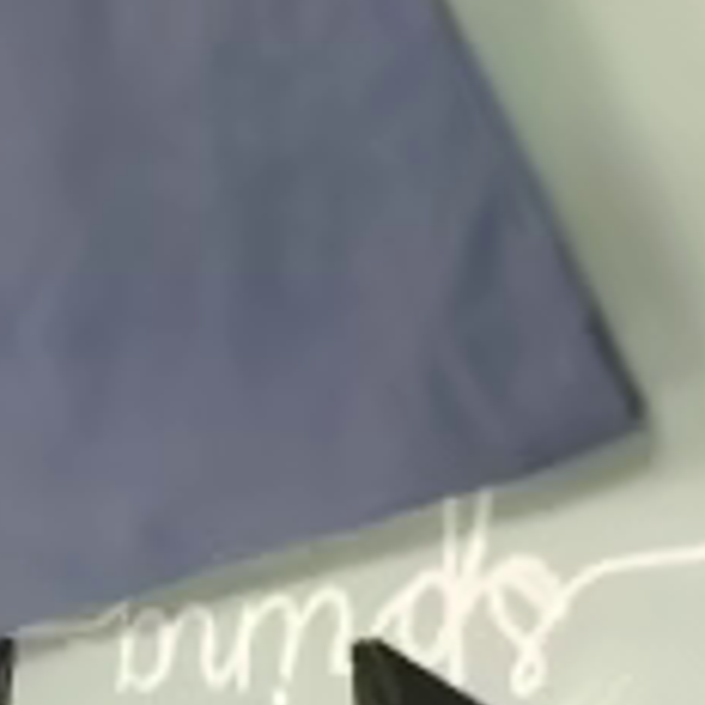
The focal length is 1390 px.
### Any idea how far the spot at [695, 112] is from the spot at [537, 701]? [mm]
94 mm

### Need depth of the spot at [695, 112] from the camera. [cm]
18.3 cm

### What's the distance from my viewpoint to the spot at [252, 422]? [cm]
23.6 cm

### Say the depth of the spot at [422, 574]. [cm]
22.7 cm

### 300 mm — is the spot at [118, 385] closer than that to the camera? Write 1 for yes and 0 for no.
1

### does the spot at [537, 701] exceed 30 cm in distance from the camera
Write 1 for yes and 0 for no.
0

